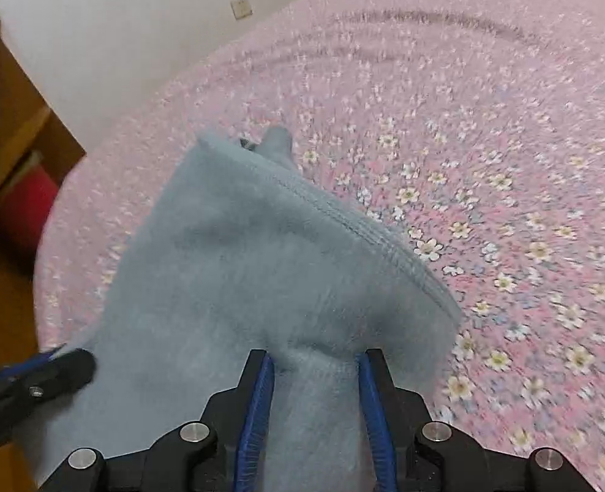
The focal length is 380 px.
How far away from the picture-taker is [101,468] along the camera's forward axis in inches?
2.42

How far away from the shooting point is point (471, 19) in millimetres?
288

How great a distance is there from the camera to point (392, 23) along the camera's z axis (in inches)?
12.50

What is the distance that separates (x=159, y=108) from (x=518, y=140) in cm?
34.6

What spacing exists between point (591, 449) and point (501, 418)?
3.9cm

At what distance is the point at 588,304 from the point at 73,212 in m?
0.39

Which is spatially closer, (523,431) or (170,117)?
(523,431)

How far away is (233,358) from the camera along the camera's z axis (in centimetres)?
12.6

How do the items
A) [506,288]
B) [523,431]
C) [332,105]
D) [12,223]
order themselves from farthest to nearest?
1. [12,223]
2. [332,105]
3. [506,288]
4. [523,431]

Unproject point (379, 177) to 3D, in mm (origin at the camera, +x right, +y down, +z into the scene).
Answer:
(42, -38, 201)

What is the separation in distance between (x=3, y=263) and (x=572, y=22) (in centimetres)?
119.4

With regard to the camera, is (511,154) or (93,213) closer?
(511,154)

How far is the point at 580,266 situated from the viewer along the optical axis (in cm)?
13.0

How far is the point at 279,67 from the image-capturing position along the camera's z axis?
329mm

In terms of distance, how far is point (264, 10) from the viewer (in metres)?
1.26

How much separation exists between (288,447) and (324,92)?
248 millimetres

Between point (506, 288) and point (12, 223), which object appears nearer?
point (506, 288)

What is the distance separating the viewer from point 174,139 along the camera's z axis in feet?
1.00

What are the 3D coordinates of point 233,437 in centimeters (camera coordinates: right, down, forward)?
(-1.6, 4.2, 7.5)

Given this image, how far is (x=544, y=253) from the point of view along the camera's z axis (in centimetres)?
14.1

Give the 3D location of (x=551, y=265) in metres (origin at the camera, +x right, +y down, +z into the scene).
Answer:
(0.107, 0.008, 0.136)

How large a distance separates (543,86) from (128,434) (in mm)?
324

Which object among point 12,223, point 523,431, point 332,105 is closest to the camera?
point 523,431
